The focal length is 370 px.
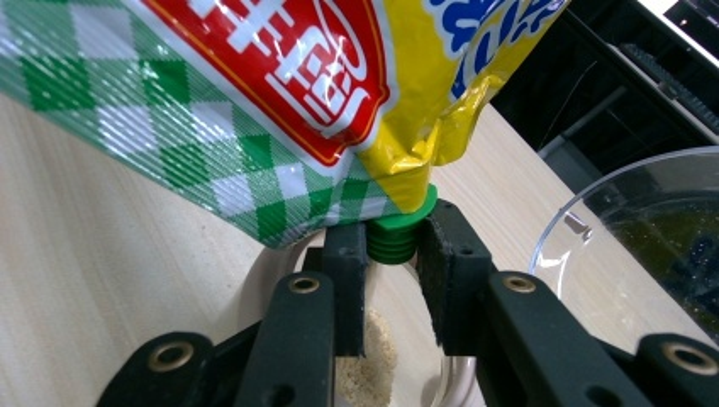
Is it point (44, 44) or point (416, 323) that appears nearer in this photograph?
point (44, 44)

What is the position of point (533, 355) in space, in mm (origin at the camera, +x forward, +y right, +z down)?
(54, 26, 22)

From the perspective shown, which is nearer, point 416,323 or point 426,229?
point 426,229

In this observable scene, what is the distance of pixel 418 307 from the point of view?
24.4cm

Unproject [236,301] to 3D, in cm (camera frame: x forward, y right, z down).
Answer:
(18.5, -6.1, 4.9)

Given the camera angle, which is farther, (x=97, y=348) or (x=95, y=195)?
(x=95, y=195)

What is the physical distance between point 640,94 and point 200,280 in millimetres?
1444

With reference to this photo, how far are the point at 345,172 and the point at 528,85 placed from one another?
79.71 inches

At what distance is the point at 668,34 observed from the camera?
1.424m

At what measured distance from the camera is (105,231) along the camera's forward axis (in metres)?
0.173

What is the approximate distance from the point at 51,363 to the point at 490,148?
455 millimetres

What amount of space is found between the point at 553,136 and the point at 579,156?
0.653ft

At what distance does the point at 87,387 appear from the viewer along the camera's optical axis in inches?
5.39

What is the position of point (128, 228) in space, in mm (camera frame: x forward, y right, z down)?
(179, -113, 12)

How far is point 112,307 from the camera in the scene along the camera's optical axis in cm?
15.6

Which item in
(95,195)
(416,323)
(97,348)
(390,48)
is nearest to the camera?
(390,48)

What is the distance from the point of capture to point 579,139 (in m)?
1.597

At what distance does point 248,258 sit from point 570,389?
0.178 meters

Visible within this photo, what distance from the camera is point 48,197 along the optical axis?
169 mm

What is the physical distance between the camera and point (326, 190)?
77 mm

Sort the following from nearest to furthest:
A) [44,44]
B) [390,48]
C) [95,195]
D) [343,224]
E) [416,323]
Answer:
1. [44,44]
2. [390,48]
3. [343,224]
4. [95,195]
5. [416,323]

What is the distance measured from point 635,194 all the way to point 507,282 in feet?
0.257

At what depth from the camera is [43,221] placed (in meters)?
0.162
